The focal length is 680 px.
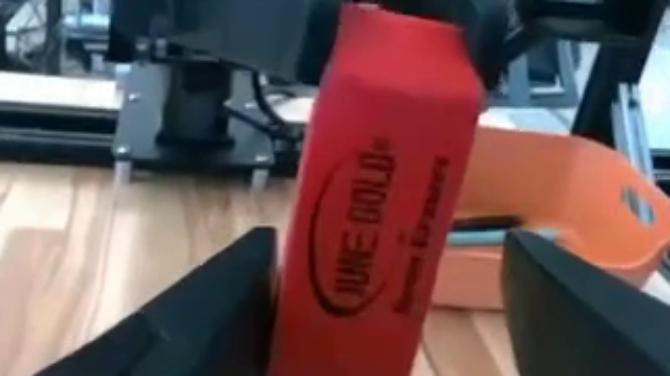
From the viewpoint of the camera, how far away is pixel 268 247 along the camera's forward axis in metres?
0.098

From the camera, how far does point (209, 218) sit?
49.8 centimetres

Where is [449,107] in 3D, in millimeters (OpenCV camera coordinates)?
(15, -10, 86)

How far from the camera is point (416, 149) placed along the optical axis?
8.8cm

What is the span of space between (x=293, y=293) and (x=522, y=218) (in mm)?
492

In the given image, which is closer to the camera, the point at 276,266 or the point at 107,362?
the point at 107,362

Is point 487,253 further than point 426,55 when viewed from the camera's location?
Yes

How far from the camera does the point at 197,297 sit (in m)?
0.079

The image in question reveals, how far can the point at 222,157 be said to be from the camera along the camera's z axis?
540 mm

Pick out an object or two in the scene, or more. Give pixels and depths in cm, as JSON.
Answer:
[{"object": "red rectangular eraser", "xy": [374, 199], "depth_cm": 8.9}]

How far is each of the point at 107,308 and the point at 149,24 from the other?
0.932 ft

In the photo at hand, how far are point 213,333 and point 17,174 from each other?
49.2 cm

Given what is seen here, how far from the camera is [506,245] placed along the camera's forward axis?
4.21 inches

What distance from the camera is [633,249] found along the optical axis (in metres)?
0.464

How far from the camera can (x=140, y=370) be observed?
0.063 m

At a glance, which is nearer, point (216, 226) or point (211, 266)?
point (211, 266)

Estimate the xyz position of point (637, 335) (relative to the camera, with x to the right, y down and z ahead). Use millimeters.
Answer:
(31, 15, 70)

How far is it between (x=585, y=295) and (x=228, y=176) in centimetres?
48.3
